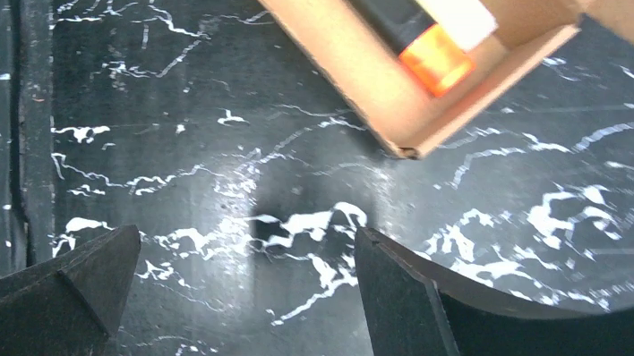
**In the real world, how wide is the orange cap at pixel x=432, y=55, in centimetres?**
Roughly 3.3 centimetres.

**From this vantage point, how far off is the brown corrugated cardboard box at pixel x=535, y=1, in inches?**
Roughly 7.4 inches.

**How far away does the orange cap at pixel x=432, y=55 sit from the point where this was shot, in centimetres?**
Roughly 21.3 centimetres.

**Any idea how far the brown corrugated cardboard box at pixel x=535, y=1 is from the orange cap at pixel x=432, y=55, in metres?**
Roughly 0.051 metres.

